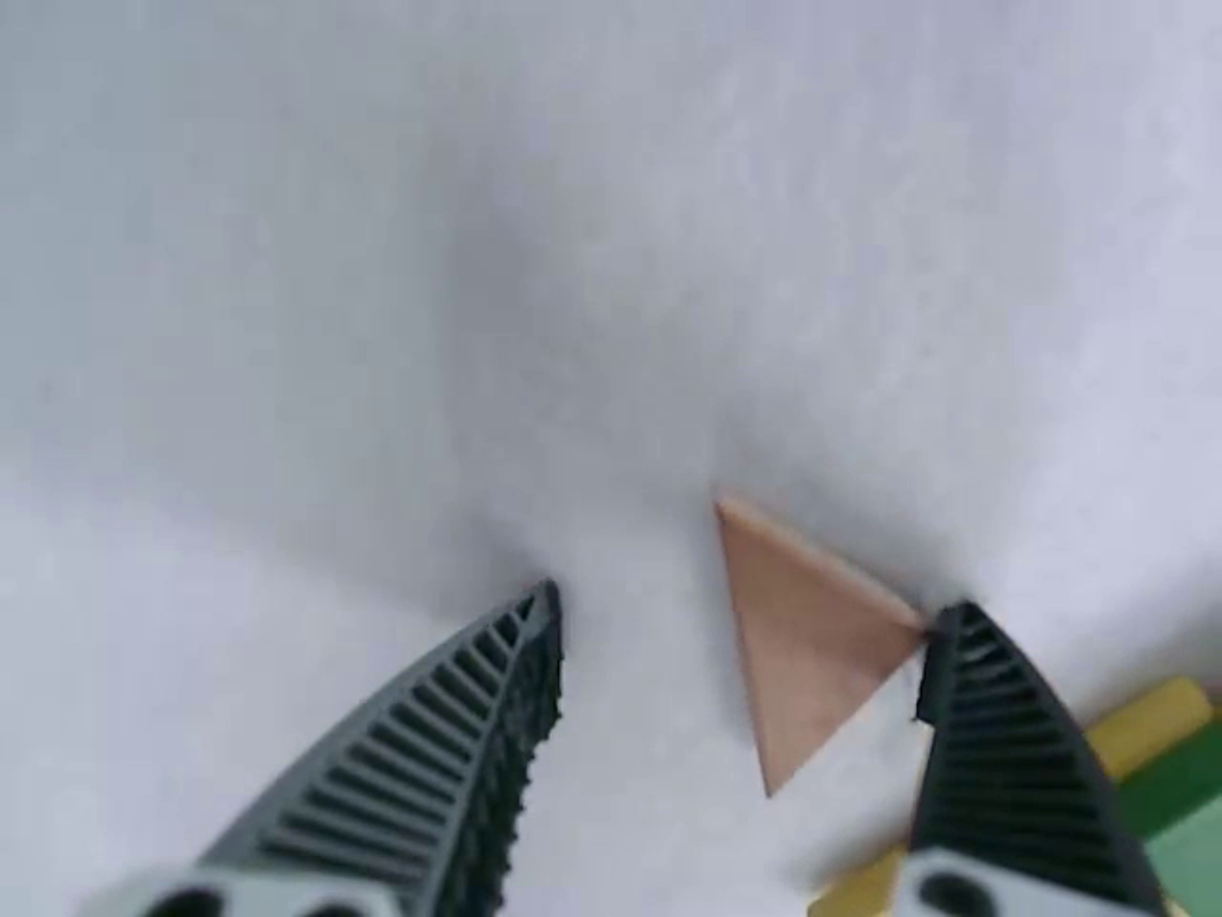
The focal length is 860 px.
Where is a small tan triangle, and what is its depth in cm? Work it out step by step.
Pixel: (814, 639)
Endpoints: (737, 649), (922, 617)
Span in pixels = √((922 − 737)² + (649 − 617)²) = 188 px
Real span ≈ 2.4 cm
Distance = focal length × real span / span in pixels = 860 × 2.4 / 188 = 11.0 cm
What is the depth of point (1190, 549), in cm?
11.0
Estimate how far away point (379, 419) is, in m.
0.103
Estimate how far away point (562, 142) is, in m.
0.089
